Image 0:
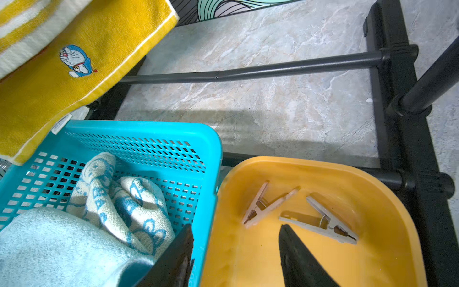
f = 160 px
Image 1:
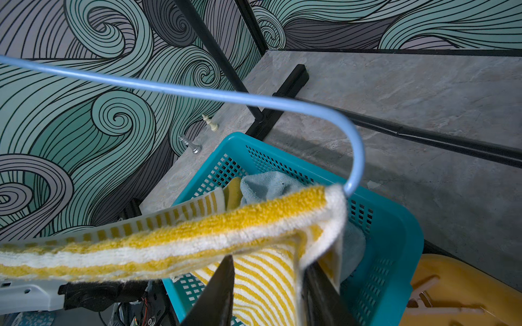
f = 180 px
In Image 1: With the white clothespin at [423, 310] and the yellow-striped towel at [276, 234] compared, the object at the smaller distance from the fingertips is the yellow-striped towel.
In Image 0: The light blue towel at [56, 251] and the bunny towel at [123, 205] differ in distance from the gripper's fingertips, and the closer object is the bunny towel.
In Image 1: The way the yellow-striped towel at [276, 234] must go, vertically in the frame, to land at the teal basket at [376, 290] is down.
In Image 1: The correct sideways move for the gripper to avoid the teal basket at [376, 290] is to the left.
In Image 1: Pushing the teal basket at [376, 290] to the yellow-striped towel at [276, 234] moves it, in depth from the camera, closer
